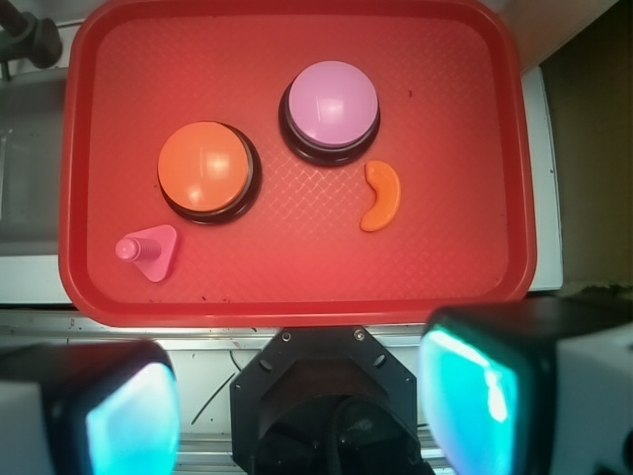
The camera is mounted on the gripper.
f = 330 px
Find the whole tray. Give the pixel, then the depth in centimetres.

(295, 296), 28.5 cm

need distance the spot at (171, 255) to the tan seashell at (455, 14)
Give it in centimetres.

not in the image

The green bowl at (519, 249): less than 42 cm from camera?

green bowl not visible

